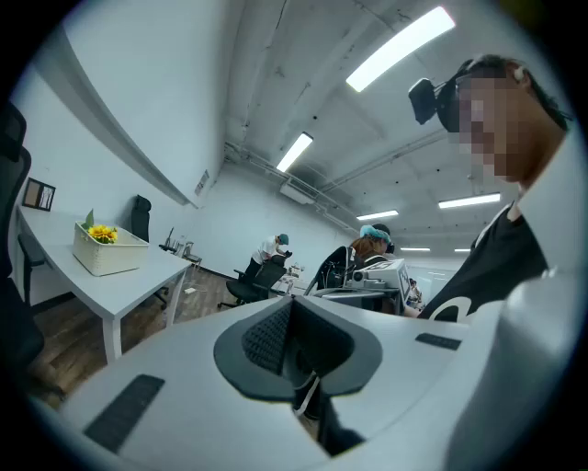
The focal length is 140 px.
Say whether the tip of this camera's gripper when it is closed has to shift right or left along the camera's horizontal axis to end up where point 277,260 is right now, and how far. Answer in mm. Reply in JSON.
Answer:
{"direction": "left", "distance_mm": 267}

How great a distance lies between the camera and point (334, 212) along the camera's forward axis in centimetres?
436.7

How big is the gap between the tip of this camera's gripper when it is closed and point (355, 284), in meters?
0.157

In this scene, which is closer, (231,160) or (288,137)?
(288,137)

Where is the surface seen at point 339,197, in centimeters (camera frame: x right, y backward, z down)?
(143.3, -413.4, -106.3)

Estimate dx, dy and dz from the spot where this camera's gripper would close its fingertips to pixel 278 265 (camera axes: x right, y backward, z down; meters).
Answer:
(-0.249, -2.134, 0.509)

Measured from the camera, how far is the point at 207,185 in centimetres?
293.7

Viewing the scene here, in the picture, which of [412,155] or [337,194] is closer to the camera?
[412,155]

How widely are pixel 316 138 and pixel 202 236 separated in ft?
11.278

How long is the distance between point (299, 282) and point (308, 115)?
321.3cm

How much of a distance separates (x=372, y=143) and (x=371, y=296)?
288.7 cm

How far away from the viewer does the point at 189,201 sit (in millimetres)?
2452

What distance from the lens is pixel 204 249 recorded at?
10.263 ft

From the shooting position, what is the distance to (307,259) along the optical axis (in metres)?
4.222

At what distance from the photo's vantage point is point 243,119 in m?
2.070

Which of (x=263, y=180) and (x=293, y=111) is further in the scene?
(x=263, y=180)

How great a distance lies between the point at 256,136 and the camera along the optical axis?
8.532 feet

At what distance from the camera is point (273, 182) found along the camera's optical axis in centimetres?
395.7

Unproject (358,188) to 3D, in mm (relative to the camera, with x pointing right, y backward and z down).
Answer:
(1749, -3428, -1160)

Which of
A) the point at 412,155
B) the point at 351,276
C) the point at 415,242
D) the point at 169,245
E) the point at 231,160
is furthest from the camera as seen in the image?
the point at 415,242

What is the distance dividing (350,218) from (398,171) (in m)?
2.323

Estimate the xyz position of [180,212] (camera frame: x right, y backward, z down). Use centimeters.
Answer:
(-231.1, -237.3, -37.8)

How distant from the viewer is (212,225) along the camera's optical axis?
3.250 meters

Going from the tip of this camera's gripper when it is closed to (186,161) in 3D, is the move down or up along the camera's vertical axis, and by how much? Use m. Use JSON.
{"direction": "up", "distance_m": 1.104}

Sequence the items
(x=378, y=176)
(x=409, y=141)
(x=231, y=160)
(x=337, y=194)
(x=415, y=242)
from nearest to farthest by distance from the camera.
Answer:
(x=409, y=141) → (x=378, y=176) → (x=231, y=160) → (x=337, y=194) → (x=415, y=242)

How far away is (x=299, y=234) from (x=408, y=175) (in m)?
3.206

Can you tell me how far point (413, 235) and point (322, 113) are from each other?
17.994ft
